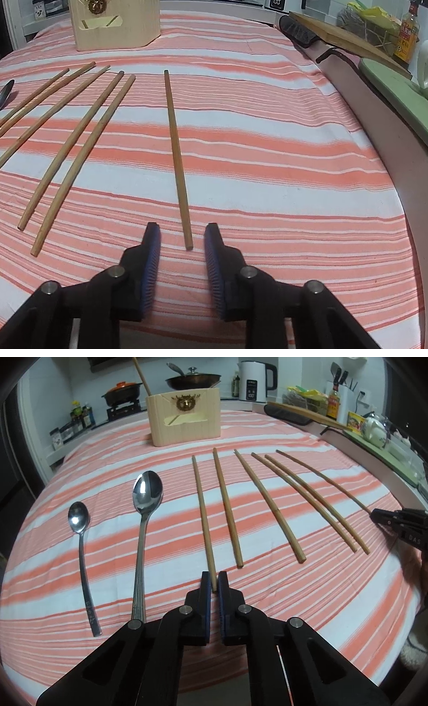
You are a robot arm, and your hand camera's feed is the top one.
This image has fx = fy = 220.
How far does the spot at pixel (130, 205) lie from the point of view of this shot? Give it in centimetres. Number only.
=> 13.5
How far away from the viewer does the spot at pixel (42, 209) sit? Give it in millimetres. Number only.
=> 120
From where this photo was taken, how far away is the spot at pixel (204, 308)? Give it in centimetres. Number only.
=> 9.8
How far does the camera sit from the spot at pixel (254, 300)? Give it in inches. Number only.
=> 2.6
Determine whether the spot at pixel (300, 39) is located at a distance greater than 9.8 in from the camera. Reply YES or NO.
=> YES
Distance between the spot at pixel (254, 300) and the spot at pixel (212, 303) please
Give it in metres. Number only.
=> 0.044
